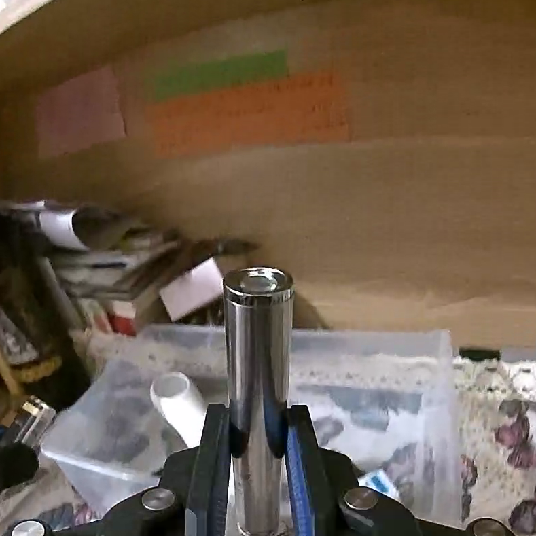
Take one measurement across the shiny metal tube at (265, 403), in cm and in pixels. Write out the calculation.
Real size ~ 1.5 cm
Edge pixels: (229, 405), (286, 403)
Size in the image = sqrt((286 - 229)**2 + (405 - 403)**2) = 57 px
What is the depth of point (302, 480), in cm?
8.5
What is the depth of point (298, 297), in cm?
44.3
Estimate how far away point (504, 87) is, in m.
0.260
